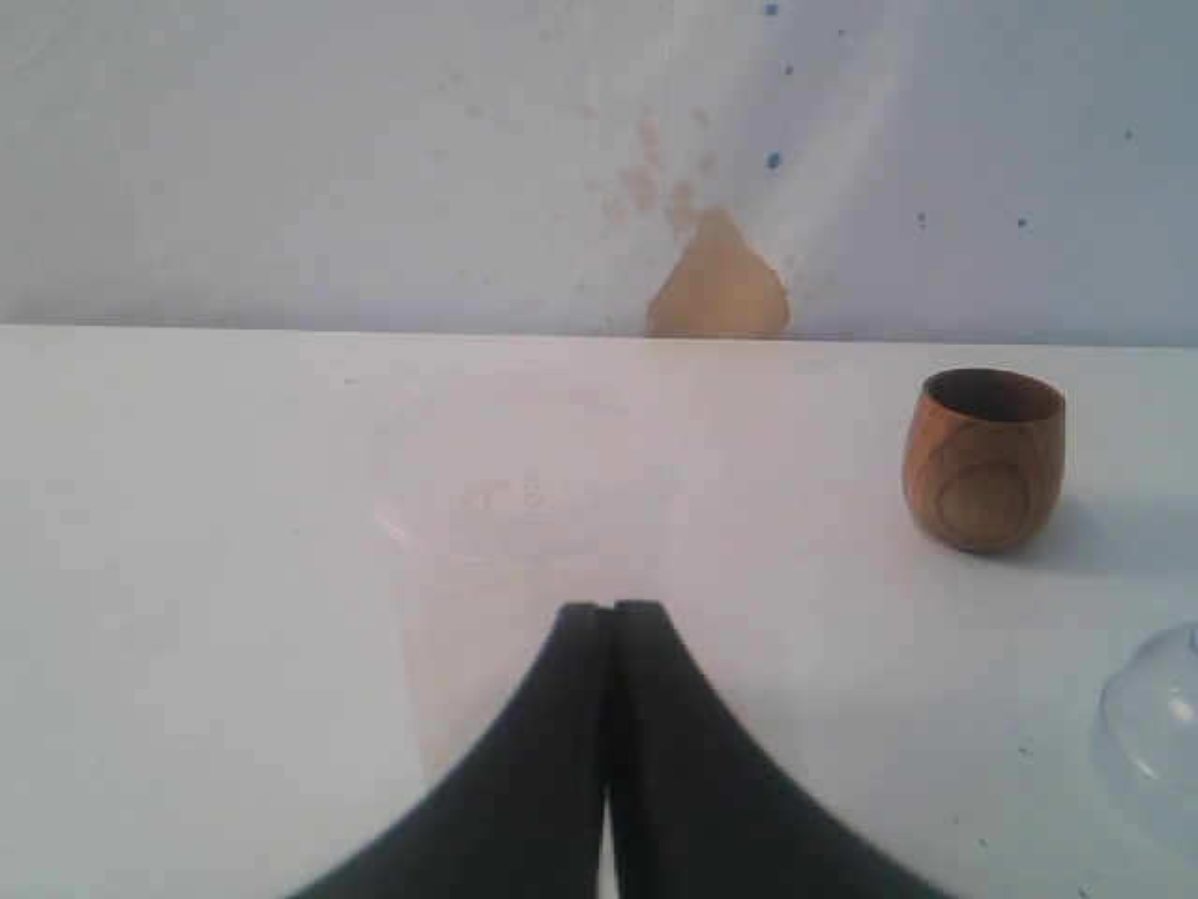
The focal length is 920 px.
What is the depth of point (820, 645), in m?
0.412
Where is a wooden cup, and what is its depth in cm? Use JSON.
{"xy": [987, 459], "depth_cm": 43.8}
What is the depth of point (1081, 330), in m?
0.767
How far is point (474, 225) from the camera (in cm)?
76.6
